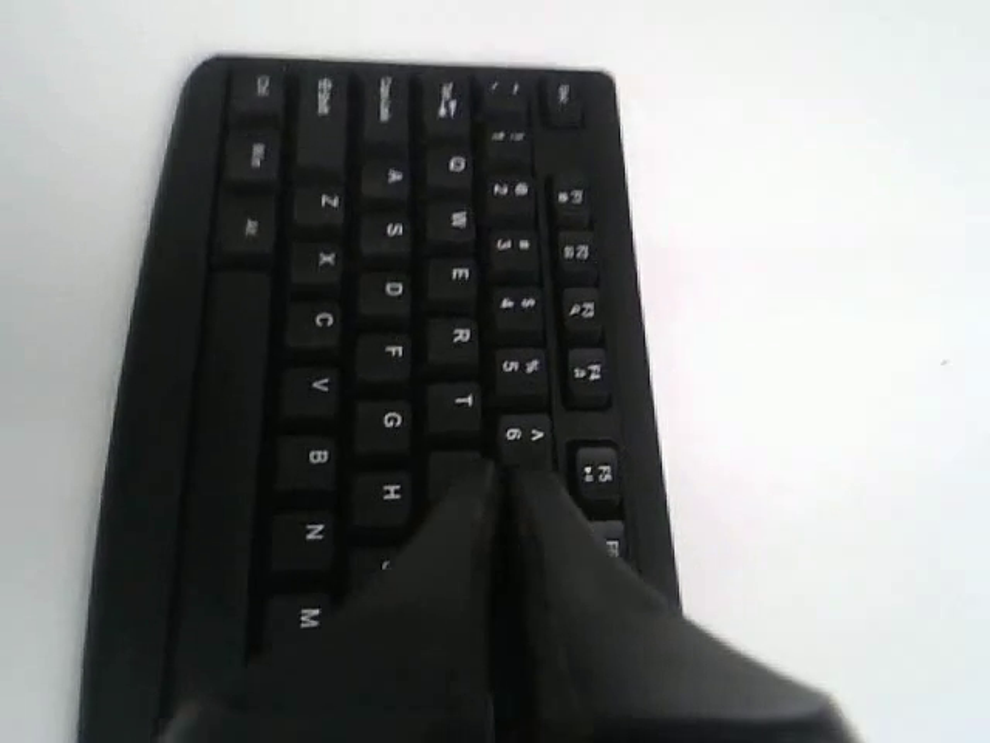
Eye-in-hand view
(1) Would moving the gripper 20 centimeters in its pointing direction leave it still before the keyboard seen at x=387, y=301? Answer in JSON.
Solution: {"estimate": false}
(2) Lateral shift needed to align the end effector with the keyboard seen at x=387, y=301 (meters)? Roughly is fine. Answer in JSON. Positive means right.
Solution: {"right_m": -0.03}
